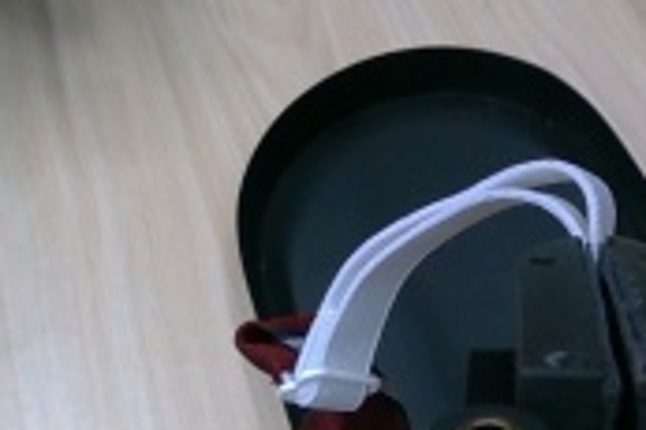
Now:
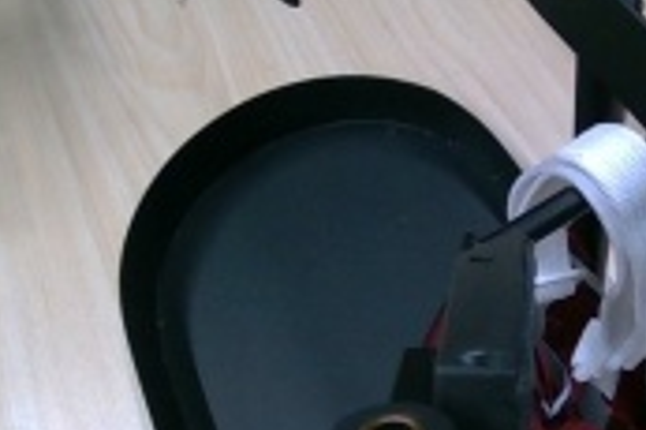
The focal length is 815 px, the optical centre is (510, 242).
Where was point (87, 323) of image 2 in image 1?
[189, 256]
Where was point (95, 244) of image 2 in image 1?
[197, 182]
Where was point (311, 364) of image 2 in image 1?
[409, 318]
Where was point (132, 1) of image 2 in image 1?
out of view
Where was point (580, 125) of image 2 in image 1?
out of view
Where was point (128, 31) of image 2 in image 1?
out of view
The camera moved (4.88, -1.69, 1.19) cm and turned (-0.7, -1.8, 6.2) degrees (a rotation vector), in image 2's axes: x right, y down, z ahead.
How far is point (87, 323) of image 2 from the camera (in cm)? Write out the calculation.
Same point in image 1: (189, 256)
Lens distortion: small
Corrected for the turn = (189, 256) rotated by (0.7, 1.8, -6.2) degrees = (221, 279)
Disparity in x = 221 - 87 = 134 px
Pixels from centre = 221 - 510 = -289 px
Depth = (focal length * move right - pixels from centre * move ahead) / disparity = (815 * 4.88 - (-289) * 1.19) / 134 = (3977.2 - (-343.91)) / 134 = 4321.11 / 134 = 32.2 cm
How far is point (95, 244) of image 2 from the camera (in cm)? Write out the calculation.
Same point in image 1: (197, 182)
Lens distortion: small
Corrected for the turn = (197, 182) rotated by (0.7, 1.8, -6.2) degrees = (221, 205)
Disparity in x = 221 - 95 = 126 px
Pixels from centre = 221 - 510 = -289 px
Depth = (focal length * move right - pixels from centre * move ahead) / disparity = (815 * 4.88 - (-289) * 1.19) / 126 = (3977.2 - (-343.91)) / 126 = 4321.11 / 126 = 34.3 cm
